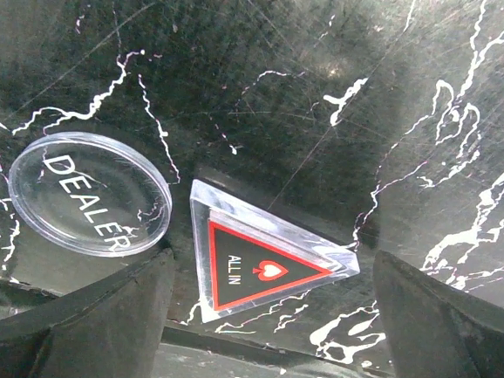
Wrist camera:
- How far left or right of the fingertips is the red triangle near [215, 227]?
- 1.9 cm to the left, roughly.
